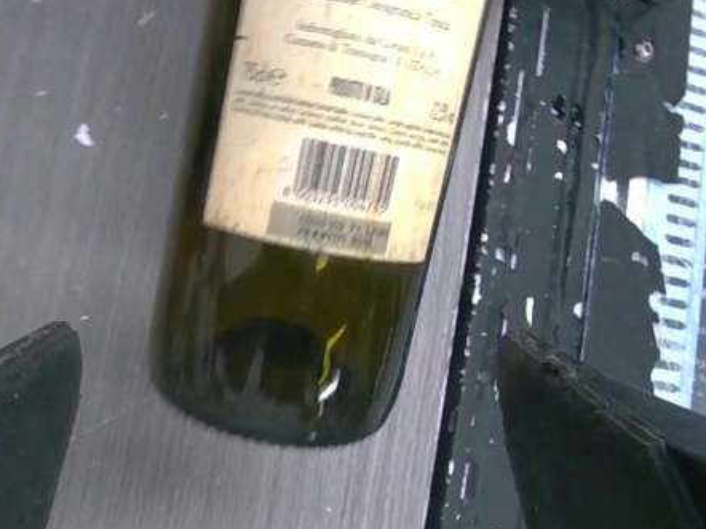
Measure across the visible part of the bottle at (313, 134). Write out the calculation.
Real size ~ 6.4 cm
Endpoints: (197, 105), (448, 169)
Size in pixels = sqrt((448 - 197)**2 + (169 - 105)**2) = 259 px
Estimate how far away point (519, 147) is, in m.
0.357
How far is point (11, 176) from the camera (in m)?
0.308
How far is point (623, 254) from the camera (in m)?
0.357
